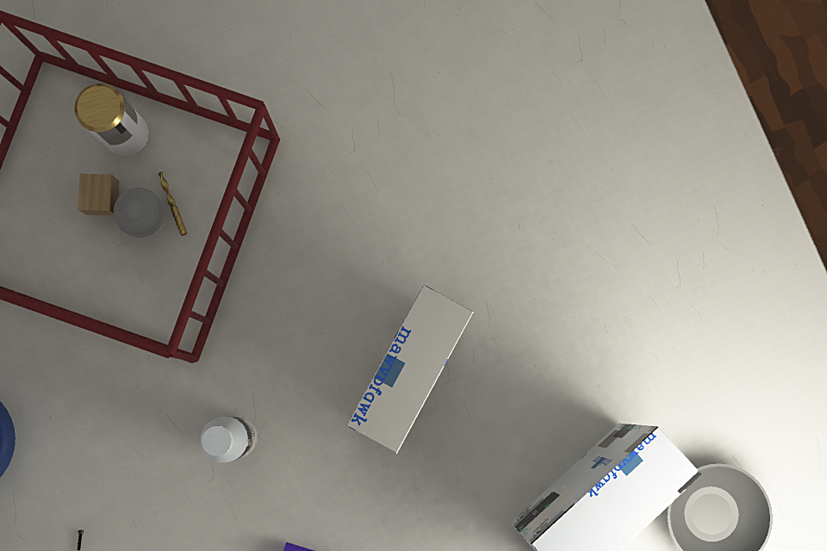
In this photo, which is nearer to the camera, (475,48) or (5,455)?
(5,455)

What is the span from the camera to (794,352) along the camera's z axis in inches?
54.44

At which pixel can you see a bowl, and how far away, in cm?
[721,512], 135.8 cm

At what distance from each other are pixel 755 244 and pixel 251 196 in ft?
1.931

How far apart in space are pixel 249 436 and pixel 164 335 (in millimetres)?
173

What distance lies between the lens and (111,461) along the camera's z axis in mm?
1359

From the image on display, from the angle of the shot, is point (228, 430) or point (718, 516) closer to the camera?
point (228, 430)

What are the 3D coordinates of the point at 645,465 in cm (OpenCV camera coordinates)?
(22.4, 18.4, 115.9)

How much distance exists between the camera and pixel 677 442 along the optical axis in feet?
4.494

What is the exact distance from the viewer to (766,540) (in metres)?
1.319

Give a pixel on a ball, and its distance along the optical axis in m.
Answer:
[139,212], 1.333 m

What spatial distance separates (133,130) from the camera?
4.343ft

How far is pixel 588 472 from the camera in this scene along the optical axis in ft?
4.080

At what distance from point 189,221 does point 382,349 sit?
26.8cm

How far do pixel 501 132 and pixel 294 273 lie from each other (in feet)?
0.963

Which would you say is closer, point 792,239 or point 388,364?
point 388,364

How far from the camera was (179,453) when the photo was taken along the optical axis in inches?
53.57

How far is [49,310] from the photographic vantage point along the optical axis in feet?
3.994

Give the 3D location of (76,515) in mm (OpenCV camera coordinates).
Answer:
(-380, 271, 1352)
